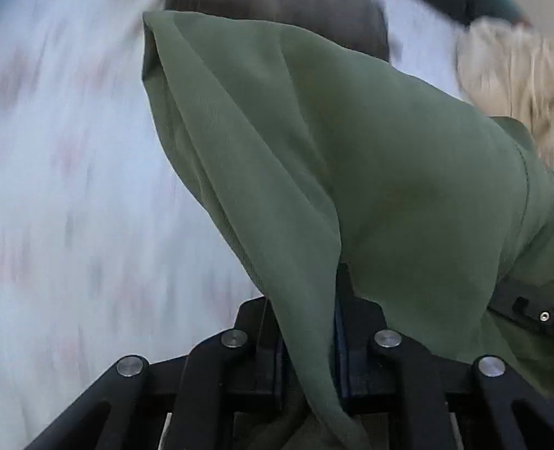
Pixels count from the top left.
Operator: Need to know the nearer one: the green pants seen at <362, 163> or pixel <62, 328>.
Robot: The green pants seen at <362, 163>.
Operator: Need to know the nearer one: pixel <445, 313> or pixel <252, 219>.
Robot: Pixel <252, 219>.
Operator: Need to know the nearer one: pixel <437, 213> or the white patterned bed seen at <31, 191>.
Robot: Pixel <437, 213>.
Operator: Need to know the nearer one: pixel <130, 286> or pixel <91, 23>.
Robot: Pixel <130, 286>.
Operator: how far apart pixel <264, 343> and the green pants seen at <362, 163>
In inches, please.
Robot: 3.1 inches.
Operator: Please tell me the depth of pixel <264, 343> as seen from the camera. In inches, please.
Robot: 3.3 inches.
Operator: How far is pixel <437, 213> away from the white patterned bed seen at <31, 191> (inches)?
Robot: 11.8 inches.
